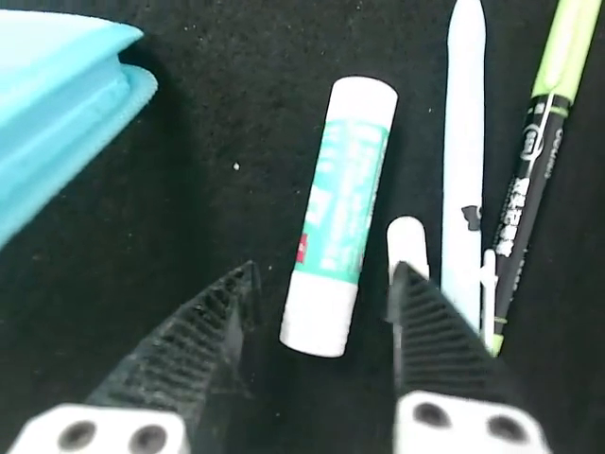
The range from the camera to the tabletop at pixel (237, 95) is 155mm.
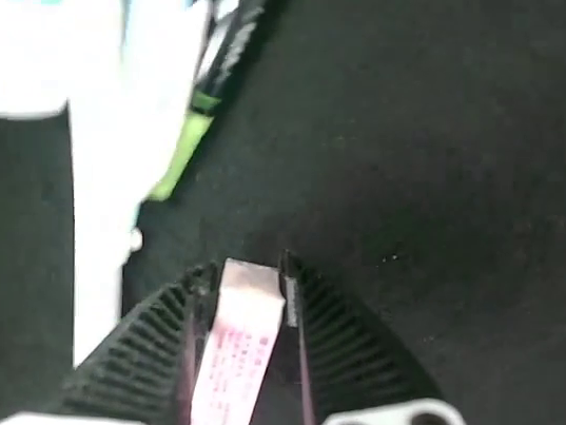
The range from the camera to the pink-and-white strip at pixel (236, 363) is 129mm.
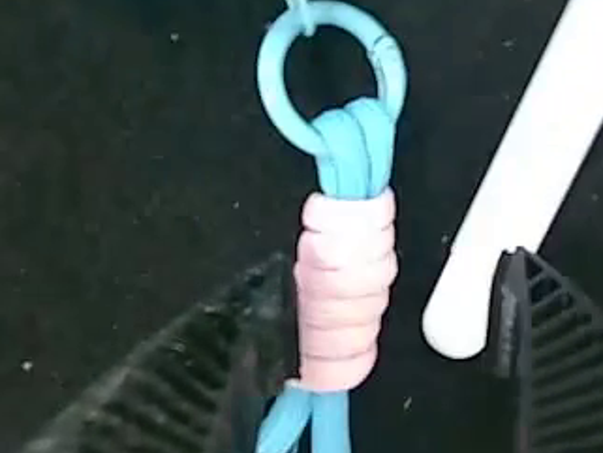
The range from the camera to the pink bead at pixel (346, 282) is 126mm.
